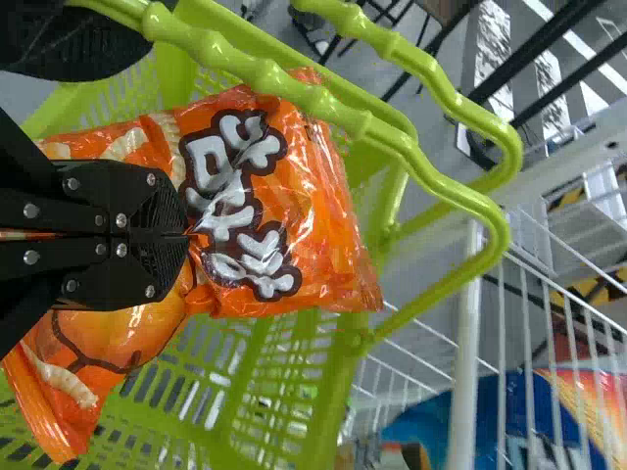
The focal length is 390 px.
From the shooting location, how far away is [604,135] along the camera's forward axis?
218 millimetres

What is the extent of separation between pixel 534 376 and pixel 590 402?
4.1cm

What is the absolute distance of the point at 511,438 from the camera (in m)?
0.30

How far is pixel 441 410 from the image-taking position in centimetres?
36.9

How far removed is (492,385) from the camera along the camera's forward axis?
0.33 m

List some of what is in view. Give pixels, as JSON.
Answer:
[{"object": "basket", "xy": [285, 393]}, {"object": "orange snack bag", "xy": [328, 216]}]

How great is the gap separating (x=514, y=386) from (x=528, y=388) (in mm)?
13

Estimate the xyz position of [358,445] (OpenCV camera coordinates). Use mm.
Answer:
(42, 225, 405)

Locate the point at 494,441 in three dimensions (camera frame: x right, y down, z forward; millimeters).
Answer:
(141, 167, 305)

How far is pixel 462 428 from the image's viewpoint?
20.1 cm

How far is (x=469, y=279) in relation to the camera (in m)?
0.20

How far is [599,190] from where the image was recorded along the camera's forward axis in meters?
1.60

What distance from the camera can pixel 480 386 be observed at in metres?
0.34
